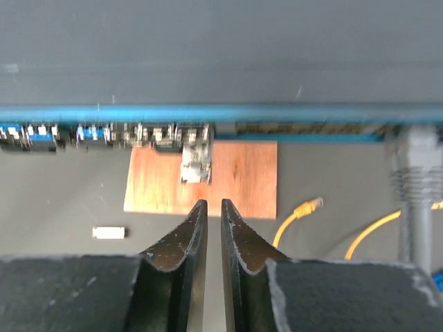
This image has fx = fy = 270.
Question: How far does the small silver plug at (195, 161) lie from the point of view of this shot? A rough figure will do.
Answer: roughly 12 cm

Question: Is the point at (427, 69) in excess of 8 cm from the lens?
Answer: yep

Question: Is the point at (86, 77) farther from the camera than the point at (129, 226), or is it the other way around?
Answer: the point at (129, 226)

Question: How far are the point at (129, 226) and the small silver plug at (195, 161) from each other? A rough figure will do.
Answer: roughly 32 cm

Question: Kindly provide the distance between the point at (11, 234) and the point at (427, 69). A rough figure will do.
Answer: roughly 55 cm

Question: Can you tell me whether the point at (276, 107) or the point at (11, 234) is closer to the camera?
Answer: the point at (276, 107)

